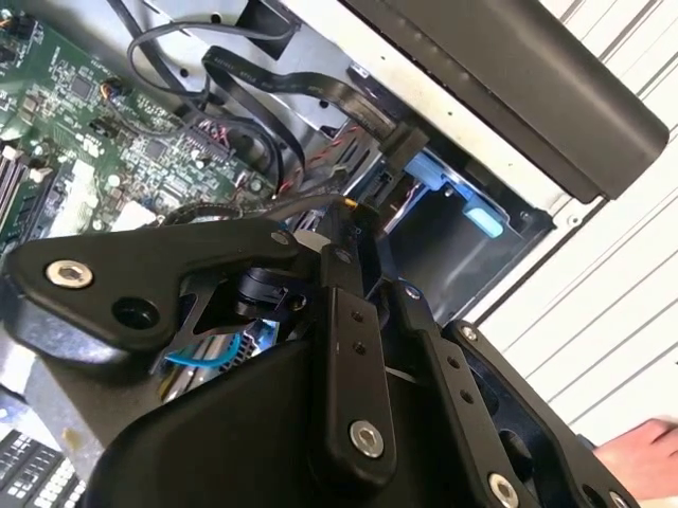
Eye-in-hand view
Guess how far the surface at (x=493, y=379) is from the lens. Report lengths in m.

0.11 m

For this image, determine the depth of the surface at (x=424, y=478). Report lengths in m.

0.07 m

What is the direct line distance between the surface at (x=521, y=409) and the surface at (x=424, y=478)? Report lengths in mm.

38 mm

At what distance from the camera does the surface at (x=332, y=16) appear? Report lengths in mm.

128 mm

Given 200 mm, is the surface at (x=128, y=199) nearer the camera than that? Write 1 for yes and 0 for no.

0

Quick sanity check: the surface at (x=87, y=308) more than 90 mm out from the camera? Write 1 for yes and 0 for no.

0

